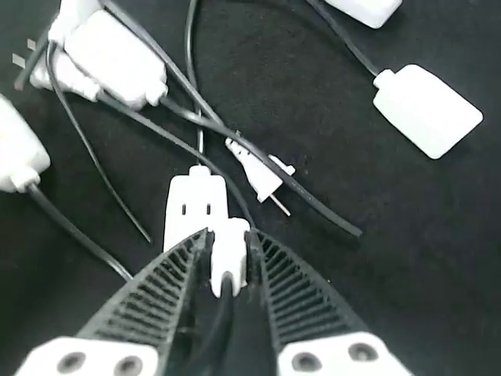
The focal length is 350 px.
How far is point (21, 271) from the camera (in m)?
0.180
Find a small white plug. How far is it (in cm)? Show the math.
Position in the image: (228, 258)
Edge pixels: (211, 256), (246, 258)
Size in the image = sqrt((246 - 211)^2 + (258 - 256)^2) = 35 px
True size ≈ 1.2 cm
Depth = focal length * true size / size in the image = 350 * 1.2 / 35 = 12.0 cm
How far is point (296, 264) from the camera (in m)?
0.106
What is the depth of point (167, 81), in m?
0.206
